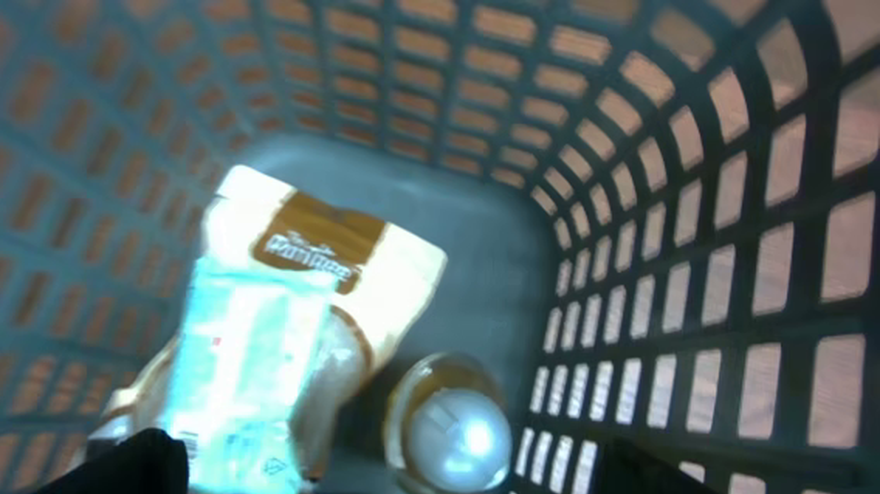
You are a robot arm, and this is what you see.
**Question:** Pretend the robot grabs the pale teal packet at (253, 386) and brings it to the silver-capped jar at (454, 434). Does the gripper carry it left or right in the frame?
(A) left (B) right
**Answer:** B

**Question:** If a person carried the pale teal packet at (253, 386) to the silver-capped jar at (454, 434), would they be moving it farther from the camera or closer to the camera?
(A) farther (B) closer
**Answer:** B

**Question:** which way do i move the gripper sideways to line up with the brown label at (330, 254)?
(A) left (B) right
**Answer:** A

